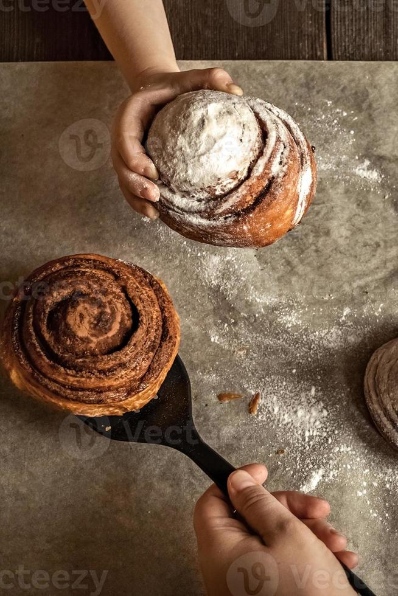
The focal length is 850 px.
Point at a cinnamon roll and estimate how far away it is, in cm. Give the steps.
Position in the image: (230, 168)
Opposite edges: (154, 121), (303, 213)
Span in the image = sqrt((303 - 154)**2 + (213 - 121)**2) = 175 px
True span ~ 10.3 cm
Distance from the camera = focal length * true span / span in the image = 850 * 10.3 / 175 = 50.0 cm
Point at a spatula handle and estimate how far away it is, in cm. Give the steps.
Position in the image: (209, 461)
Opposite edges: (190, 441), (227, 495)
Span in the image = sqrt((227 - 190)**2 + (495 - 441)**2) = 65 px
True span ~ 4.2 cm
Distance from the camera = focal length * true span / span in the image = 850 * 4.2 / 65 = 54.9 cm
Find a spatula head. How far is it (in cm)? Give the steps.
Position in the image: (154, 414)
Opposite edges: (108, 437), (190, 396)
Span in the image = sqrt((190 - 108)**2 + (437 - 396)**2) = 92 px
True span ~ 6.0 cm
Distance from the camera = focal length * true span / span in the image = 850 * 6.0 / 92 = 55.4 cm
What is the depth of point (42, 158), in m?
0.607
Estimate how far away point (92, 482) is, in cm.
57.6
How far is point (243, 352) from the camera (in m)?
0.594
